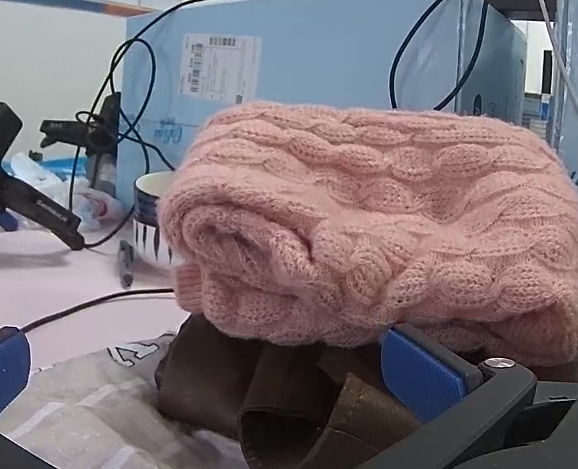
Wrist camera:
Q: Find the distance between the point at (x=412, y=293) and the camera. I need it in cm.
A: 21.5 centimetres
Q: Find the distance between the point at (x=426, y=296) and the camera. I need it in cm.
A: 21.6 centimetres
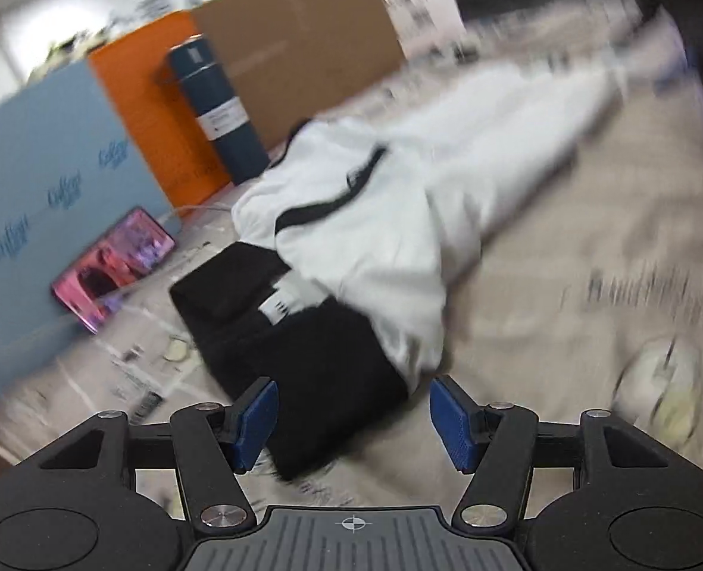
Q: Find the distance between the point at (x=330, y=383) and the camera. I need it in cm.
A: 19.8 centimetres
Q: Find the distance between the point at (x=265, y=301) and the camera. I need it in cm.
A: 28.7 centimetres
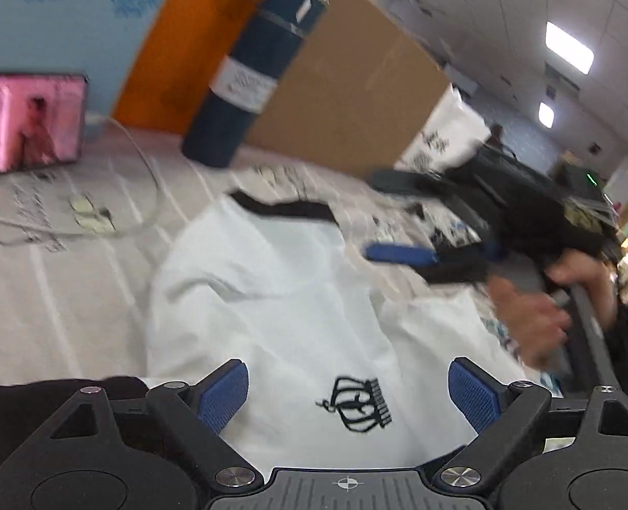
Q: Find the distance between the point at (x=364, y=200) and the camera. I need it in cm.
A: 60.3 centimetres
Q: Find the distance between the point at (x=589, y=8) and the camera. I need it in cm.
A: 199.5 centimetres
